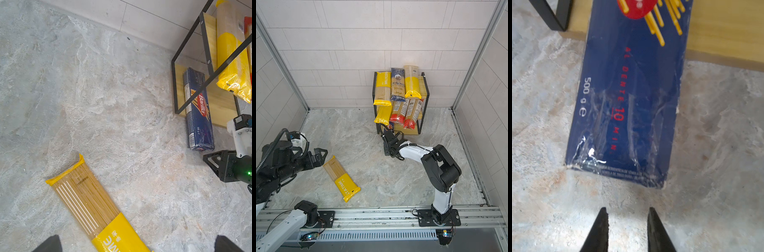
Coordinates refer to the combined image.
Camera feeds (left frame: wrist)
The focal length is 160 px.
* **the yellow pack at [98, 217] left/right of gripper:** left
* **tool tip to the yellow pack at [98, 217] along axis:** 7.0 inches
